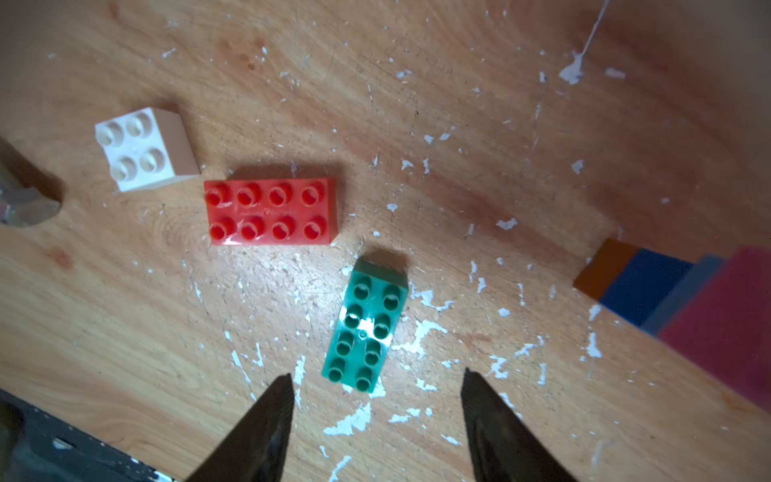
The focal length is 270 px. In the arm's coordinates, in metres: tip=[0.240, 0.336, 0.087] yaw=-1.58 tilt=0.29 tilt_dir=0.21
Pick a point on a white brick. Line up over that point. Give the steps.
White brick: at (144, 148)
Going straight down, the gripper lands at: (385, 321)
Gap right in the picture ~ -0.120 m
Gap up in the picture ~ 0.081 m
Picture right, in the arm's axes = (cos(yaw), sin(yaw)) = (cos(-1.58), sin(-1.58)) = (-0.009, -1.000)
Picture up, in the arm's axes = (-sin(yaw), cos(yaw)) = (1.000, -0.009)
Move = gap right * picture right + gap up * picture up = -0.120 * (-0.009, -1.000) + 0.081 * (1.000, -0.009) = (0.082, 0.119) m
Goal = tip + move = (0.240, 0.336) + (0.082, 0.119) = (0.322, 0.455) m
Distance to move = sqrt(0.082**2 + 0.119**2) = 0.145 m
Lined up before the move (within 0.02 m)? 0.145 >= 0.02, so no
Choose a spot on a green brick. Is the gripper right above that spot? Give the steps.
Green brick: at (367, 330)
Going straight down, the gripper lands at: (385, 321)
Gap right in the picture ~ -0.010 m
Gap up in the picture ~ -0.007 m
Picture right, in the arm's axes = (cos(yaw), sin(yaw)) = (cos(-1.58), sin(-1.58)) = (-0.009, -1.000)
Picture up, in the arm's axes = (-sin(yaw), cos(yaw)) = (1.000, -0.009)
Move = gap right * picture right + gap up * picture up = -0.010 * (-0.009, -1.000) + (-0.007) * (1.000, -0.009) = (-0.007, 0.010) m
Goal = tip + move = (0.240, 0.336) + (-0.007, 0.010) = (0.233, 0.346) m
Distance to move = sqrt((-0.007)**2 + 0.010**2) = 0.012 m
Lined up (within 0.02 m)? 0.012 < 0.02, so yes
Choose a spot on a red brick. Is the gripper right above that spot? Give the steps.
Red brick: at (272, 213)
Going straight down, the gripper lands at: (385, 321)
Gap right in the picture ~ -0.057 m
Gap up in the picture ~ 0.051 m
Picture right, in the arm's axes = (cos(yaw), sin(yaw)) = (cos(-1.58), sin(-1.58)) = (-0.009, -1.000)
Picture up, in the arm's axes = (-sin(yaw), cos(yaw)) = (1.000, -0.009)
Move = gap right * picture right + gap up * picture up = -0.057 * (-0.009, -1.000) + 0.051 * (1.000, -0.009) = (0.052, 0.057) m
Goal = tip + move = (0.240, 0.336) + (0.052, 0.057) = (0.292, 0.393) m
Distance to move = sqrt(0.052**2 + 0.057**2) = 0.077 m
Lined up (within 0.02 m)? 0.077 >= 0.02, so no
